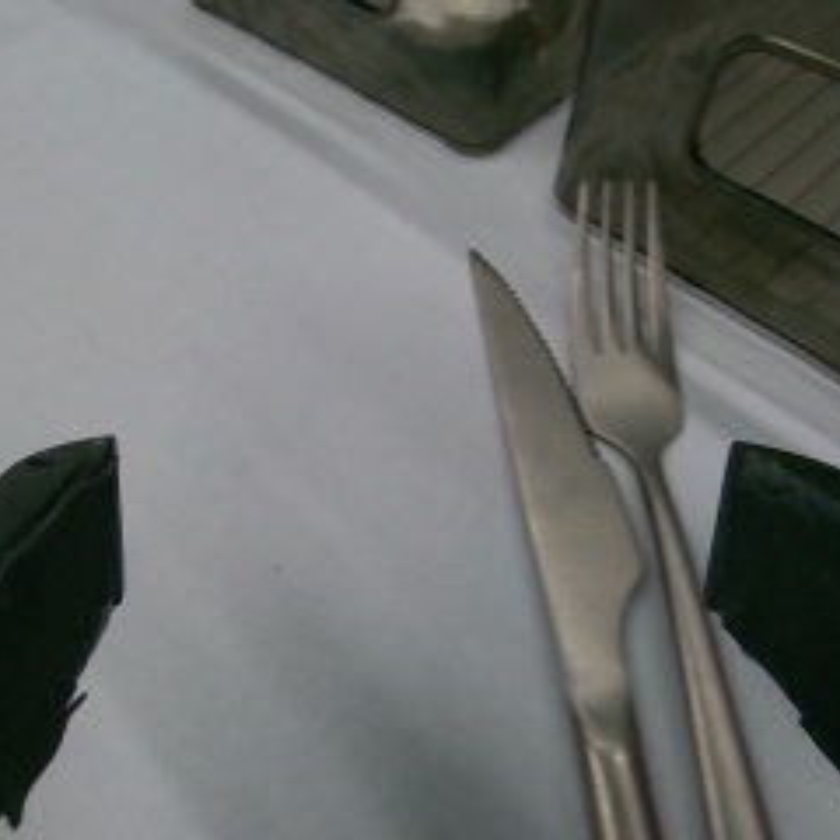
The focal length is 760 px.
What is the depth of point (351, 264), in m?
0.20
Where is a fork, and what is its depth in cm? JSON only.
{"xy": [621, 306], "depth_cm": 18.5}
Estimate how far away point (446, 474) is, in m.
0.17
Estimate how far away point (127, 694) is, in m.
0.14
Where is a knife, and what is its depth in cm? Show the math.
Location: (589, 561)
Opposite edges: (538, 550), (627, 530)
Span in pixels = √((627 − 538)² + (550 − 530)²) = 91 px
True span ≈ 1.8 cm
Distance = focal length × true span / span in pixels = 760 × 1.8 / 91 = 15.0 cm
